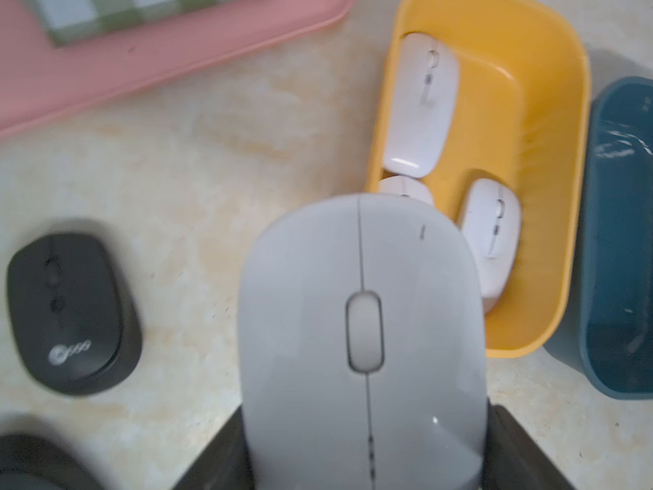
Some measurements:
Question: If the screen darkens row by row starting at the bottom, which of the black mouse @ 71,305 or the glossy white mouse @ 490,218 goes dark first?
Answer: the black mouse

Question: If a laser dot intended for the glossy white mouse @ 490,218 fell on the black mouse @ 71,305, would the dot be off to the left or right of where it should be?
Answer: left

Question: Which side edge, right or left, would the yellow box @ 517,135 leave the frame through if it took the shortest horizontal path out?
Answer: right

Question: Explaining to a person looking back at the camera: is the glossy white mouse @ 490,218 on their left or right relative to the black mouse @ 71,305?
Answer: left

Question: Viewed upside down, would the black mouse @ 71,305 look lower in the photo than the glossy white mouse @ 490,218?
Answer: no

